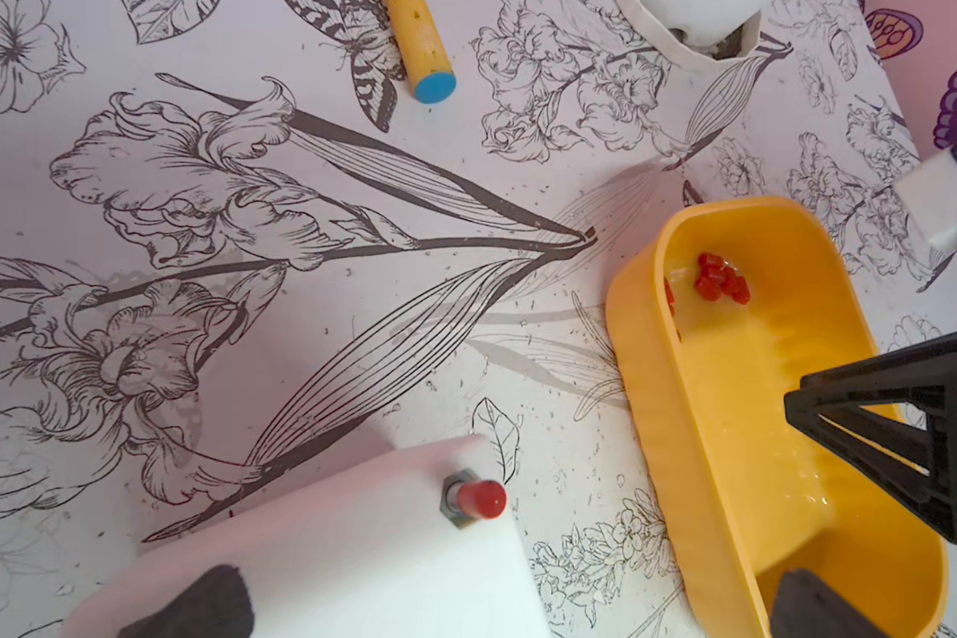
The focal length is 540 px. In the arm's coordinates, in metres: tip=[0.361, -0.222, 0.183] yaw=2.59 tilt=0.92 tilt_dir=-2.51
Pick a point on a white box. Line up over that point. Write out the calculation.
White box: pixel (370, 615)
Where the gripper would land: (413, 570)
Error right in the image: about -0.011 m
Error up in the image: about -0.009 m
Image right, in the arm's axes = (cos(yaw), sin(yaw)) = (cos(2.59), sin(2.59)) = (-0.852, 0.524)
Image up, in the arm's axes = (-sin(yaw), cos(yaw)) = (-0.524, -0.852)
Move = error right * image right + error up * image up = -0.011 * (-0.852, 0.524) + (-0.009) * (-0.524, -0.852) = (0.014, 0.002) m
Goal = tip + move = (0.361, -0.222) + (0.014, 0.002) = (0.375, -0.220) m
Distance to move = sqrt(0.014^2 + 0.002^2) = 0.014 m
Lined up before the move (within 0.02 m)? 0.014 < 0.02, so yes
